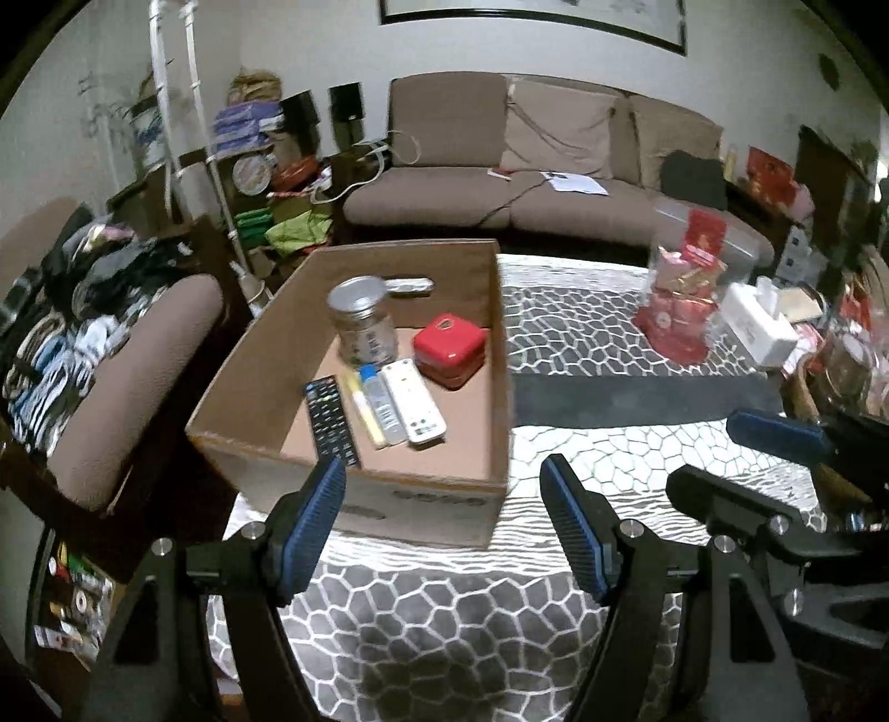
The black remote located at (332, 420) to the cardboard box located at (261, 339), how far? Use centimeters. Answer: About 11.7 cm.
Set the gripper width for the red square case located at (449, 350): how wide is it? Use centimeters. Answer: 8.4 cm, roughly.
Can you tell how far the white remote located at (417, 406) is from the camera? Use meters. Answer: Depth: 0.358 m.
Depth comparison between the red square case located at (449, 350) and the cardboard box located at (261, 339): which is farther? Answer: That's the red square case.
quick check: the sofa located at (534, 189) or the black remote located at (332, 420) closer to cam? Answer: The nearer one is the black remote.
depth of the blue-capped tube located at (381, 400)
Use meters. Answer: About 0.378 m.
